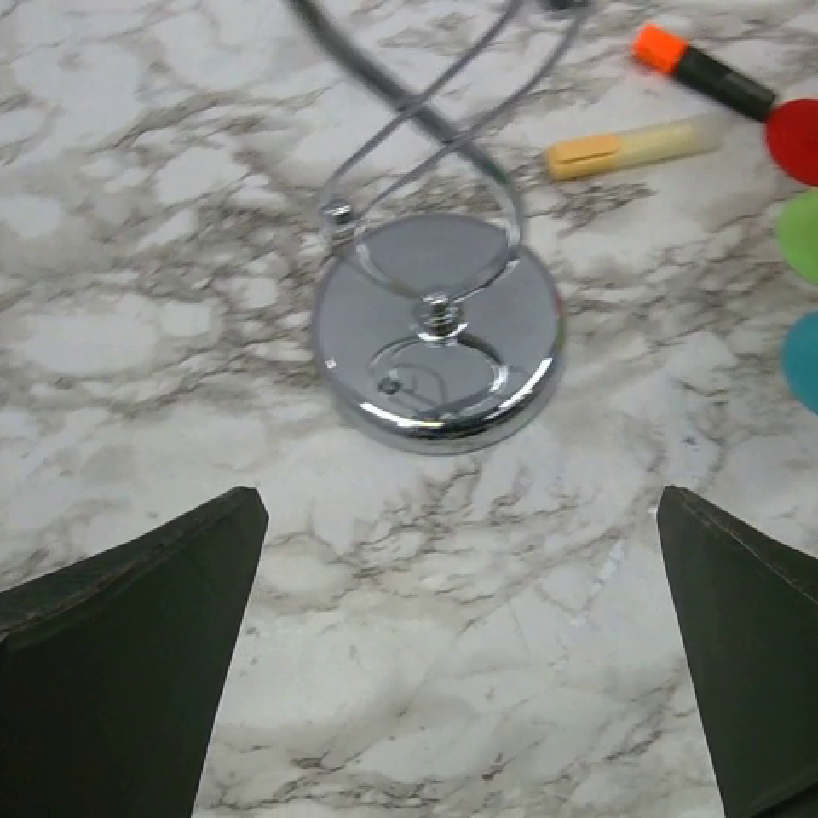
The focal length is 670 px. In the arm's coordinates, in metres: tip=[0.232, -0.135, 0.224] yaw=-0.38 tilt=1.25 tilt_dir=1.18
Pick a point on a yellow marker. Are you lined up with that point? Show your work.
Yellow marker: pixel (699, 135)
Where the gripper would land, going straight down: (456, 601)
Offset right in the image ≈ 0.154 m
Offset up in the image ≈ 0.299 m
Image right, in the arm's axes = (cos(yaw), sin(yaw)) = (cos(-0.38), sin(-0.38)) = (0.929, -0.371)
Image up, in the arm's axes = (-sin(yaw), cos(yaw)) = (0.371, 0.929)
Move = offset right × image right + offset up × image up = 0.154 × (0.929, -0.371) + 0.299 × (0.371, 0.929) = (0.254, 0.221) m
Target = tip + move = (0.232, -0.135) + (0.254, 0.221) = (0.486, 0.086) m
Distance to move = √(0.254² + 0.221²) = 0.337 m
Lined up (within 0.02 m)? 0.337 ≥ 0.02, so no
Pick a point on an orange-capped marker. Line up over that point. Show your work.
Orange-capped marker: pixel (662, 50)
Where the gripper would land, going straight down: (456, 601)
Offset right in the image ≈ 0.133 m
Offset up in the image ≈ 0.365 m
Image right, in the arm's axes = (cos(yaw), sin(yaw)) = (cos(-0.38), sin(-0.38)) = (0.929, -0.371)
Image up, in the arm's axes = (-sin(yaw), cos(yaw)) = (0.371, 0.929)
Move = offset right × image right + offset up × image up = 0.133 × (0.929, -0.371) + 0.365 × (0.371, 0.929) = (0.259, 0.290) m
Target = tip + move = (0.232, -0.135) + (0.259, 0.290) = (0.491, 0.155) m
Distance to move = √(0.259² + 0.290²) = 0.389 m
Lined up already (within 0.02 m)? 0.389 ≥ 0.02, so no
